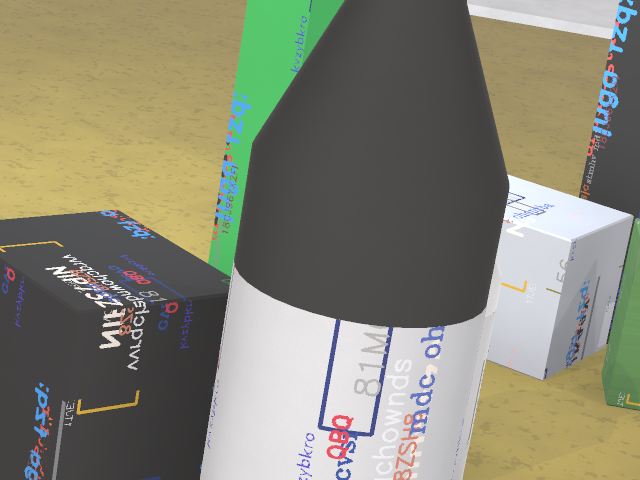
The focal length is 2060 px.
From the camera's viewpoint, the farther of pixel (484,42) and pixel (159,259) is pixel (484,42).
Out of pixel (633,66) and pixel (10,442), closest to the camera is pixel (10,442).
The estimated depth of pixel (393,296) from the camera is 22.5 in.
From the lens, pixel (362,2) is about 22.6 in away.
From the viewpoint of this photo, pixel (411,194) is 22.2 in away.
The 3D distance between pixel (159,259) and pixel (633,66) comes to 16.1 in.
